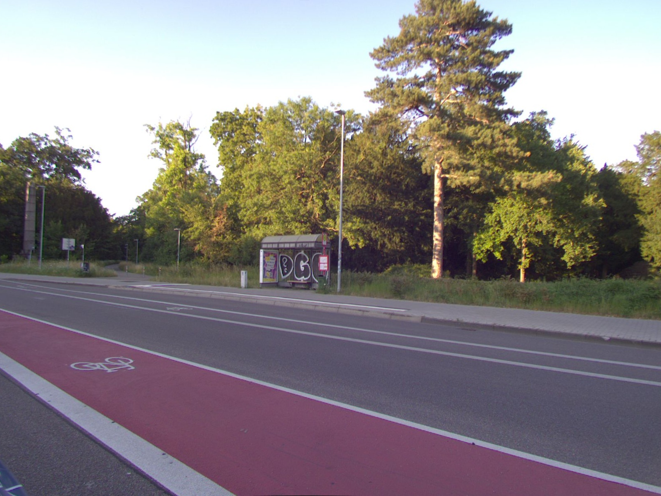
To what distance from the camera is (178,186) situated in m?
53.4

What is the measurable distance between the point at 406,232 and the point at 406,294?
28.0 metres

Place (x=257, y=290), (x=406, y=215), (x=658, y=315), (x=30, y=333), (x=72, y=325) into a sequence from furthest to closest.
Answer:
(x=406, y=215) > (x=257, y=290) > (x=658, y=315) > (x=72, y=325) > (x=30, y=333)

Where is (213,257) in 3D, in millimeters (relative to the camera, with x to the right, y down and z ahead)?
(-10681, 856, 37169)

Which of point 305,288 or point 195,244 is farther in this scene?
point 195,244

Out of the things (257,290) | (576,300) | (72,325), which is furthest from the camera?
(257,290)

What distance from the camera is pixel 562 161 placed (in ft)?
129

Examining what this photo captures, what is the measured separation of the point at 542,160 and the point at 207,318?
37718 mm

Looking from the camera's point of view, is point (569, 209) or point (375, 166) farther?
point (375, 166)

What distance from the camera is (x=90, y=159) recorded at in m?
68.1

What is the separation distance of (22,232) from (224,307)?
56.1m

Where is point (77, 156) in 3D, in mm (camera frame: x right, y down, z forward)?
(-38943, -13618, 61288)

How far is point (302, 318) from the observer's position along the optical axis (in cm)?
1217

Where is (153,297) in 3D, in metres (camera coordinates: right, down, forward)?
(-7.94, 2.17, 18.08)

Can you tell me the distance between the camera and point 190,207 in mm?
40496

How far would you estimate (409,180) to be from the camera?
152 ft

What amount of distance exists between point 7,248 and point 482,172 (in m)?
61.2

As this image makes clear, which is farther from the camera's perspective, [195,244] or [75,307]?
[195,244]

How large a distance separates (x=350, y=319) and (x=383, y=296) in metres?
6.36

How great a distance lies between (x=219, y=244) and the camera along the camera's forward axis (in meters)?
36.4

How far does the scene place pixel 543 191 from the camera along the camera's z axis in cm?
3444

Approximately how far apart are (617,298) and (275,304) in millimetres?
11602

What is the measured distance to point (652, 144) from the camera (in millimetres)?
38160
